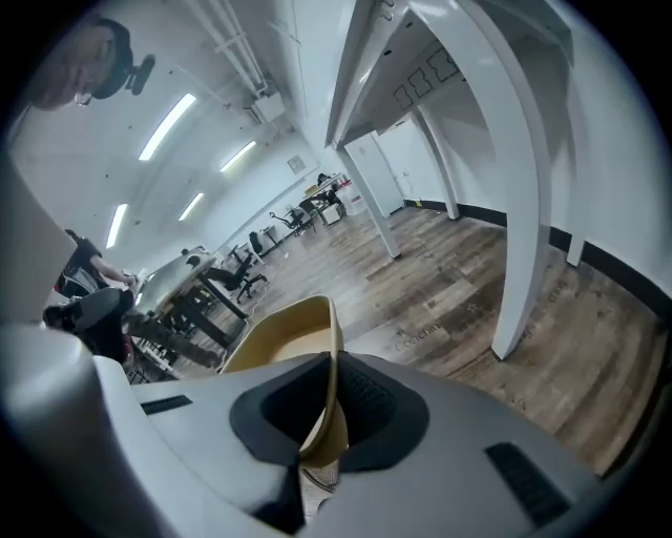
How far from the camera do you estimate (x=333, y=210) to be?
2771 mm

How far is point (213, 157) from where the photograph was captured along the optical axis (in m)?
3.133

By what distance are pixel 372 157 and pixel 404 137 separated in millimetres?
486

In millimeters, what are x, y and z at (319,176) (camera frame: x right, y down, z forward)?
(-545, -3251, 4836)

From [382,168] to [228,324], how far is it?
8.661 feet

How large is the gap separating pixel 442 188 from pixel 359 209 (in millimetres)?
1705

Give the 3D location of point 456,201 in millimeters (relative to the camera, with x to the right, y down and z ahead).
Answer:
(749, -443, 796)

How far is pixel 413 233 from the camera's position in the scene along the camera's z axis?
1.016 metres

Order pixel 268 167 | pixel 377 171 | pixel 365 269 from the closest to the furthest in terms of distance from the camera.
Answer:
1. pixel 365 269
2. pixel 377 171
3. pixel 268 167

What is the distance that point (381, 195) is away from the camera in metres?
1.466

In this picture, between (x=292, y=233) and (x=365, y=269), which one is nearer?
(x=365, y=269)

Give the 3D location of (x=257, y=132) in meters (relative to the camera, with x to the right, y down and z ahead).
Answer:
(-2.179, -3.893, 3.291)

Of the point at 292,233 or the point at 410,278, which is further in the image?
the point at 292,233

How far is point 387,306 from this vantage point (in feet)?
2.200

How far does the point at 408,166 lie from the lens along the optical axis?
105.8 cm

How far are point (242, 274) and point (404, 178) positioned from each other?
2.515 metres

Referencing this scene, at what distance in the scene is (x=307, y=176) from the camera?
487.0cm

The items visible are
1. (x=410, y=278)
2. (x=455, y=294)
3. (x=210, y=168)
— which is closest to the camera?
(x=455, y=294)

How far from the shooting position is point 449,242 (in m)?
0.731

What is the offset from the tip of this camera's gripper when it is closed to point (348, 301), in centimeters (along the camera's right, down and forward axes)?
(7.5, 10.7, 75.9)

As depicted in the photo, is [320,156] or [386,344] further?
[320,156]

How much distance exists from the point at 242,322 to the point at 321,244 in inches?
56.20

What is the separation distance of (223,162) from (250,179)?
1067 millimetres

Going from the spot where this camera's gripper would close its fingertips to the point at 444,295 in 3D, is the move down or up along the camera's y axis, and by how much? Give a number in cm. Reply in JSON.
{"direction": "down", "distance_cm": 3.7}

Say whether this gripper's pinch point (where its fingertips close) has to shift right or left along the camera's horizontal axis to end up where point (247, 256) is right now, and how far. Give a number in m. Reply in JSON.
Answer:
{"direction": "left", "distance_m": 1.436}

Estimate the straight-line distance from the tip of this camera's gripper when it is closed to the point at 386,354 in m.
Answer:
0.489

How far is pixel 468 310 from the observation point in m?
0.429
